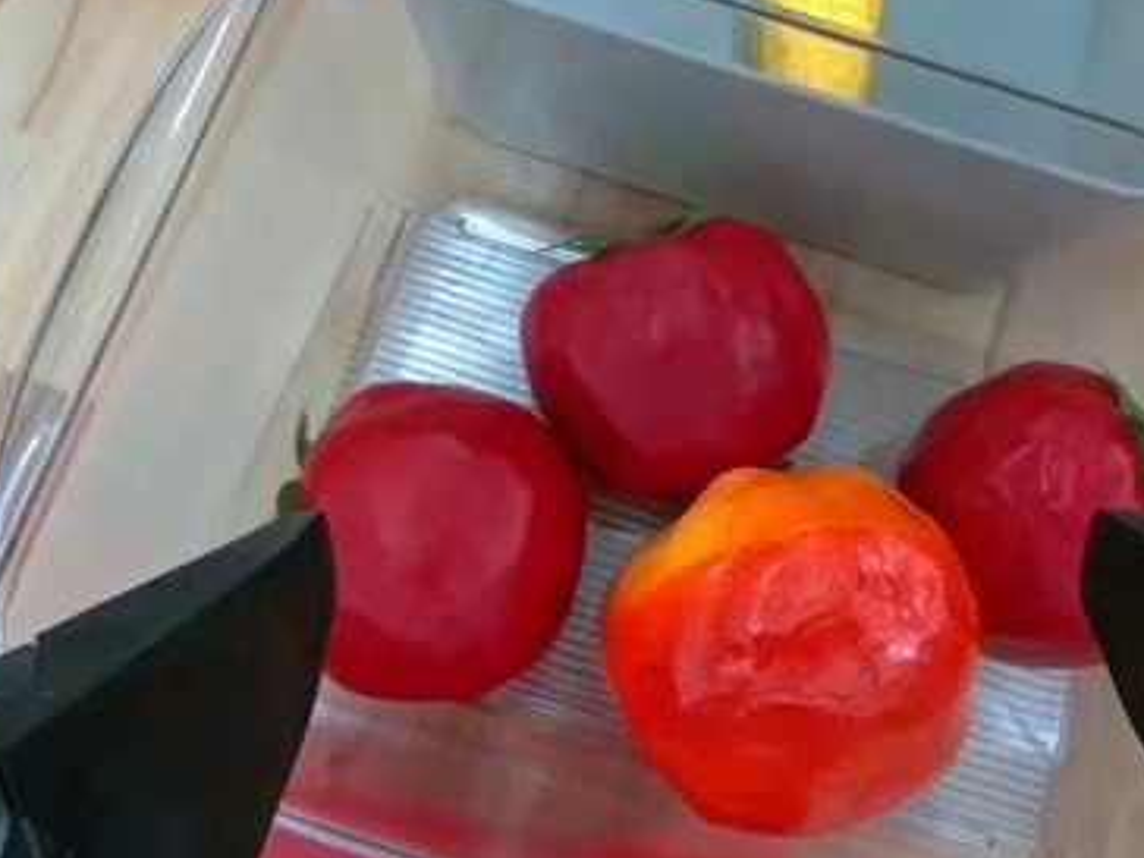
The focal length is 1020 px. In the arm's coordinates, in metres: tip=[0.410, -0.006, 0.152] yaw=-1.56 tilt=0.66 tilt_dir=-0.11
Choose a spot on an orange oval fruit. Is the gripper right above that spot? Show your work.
Orange oval fruit: at (790, 608)
Going straight down, the gripper lands at: (630, 628)
Error right in the image: about 0.028 m
Error up in the image: about 0.003 m
Image right, in the arm's axes = (cos(yaw), sin(yaw)) = (cos(-1.56), sin(-1.56)) = (0.011, -1.000)
Image up, in the arm's axes = (-sin(yaw), cos(yaw)) = (1.000, 0.011)
Move = error right * image right + error up * image up = 0.028 * (0.011, -1.000) + 0.003 * (1.000, 0.011) = (0.003, -0.028) m
New position = tip + move = (0.410, -0.006) + (0.003, -0.028) = (0.413, -0.034) m
Distance to move = sqrt(0.003^2 + (-0.028)^2) = 0.028 m
Lined up (within 0.02 m)? 0.028 >= 0.02, so no
